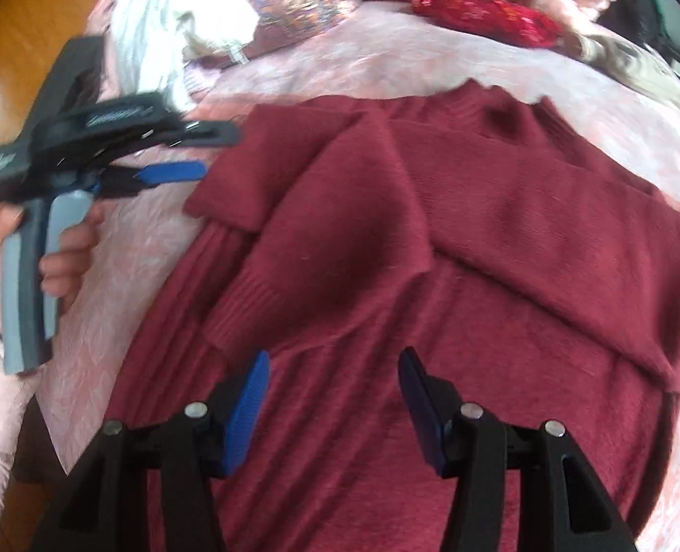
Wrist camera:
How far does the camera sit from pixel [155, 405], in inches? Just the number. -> 8.1
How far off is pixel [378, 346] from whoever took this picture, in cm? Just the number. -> 18.0
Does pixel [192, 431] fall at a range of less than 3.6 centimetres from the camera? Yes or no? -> no
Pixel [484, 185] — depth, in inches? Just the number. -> 8.1
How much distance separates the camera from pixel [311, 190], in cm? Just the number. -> 22.5
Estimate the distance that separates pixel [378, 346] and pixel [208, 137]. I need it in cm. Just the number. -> 16.7
